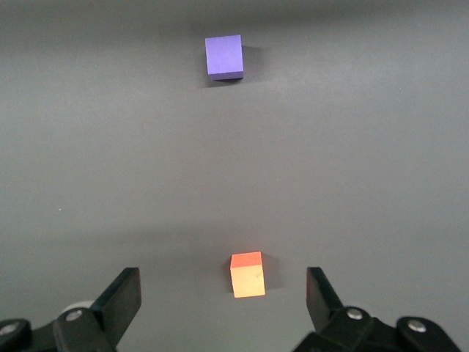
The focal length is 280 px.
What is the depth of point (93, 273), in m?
0.622
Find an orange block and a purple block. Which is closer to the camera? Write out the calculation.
Orange block: at (248, 276), depth ≈ 54.7 cm
Purple block: at (223, 56), depth ≈ 48.7 cm
Compare the depths: 48.7 < 54.7
Closer: purple block
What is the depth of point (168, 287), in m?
0.620
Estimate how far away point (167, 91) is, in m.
0.554
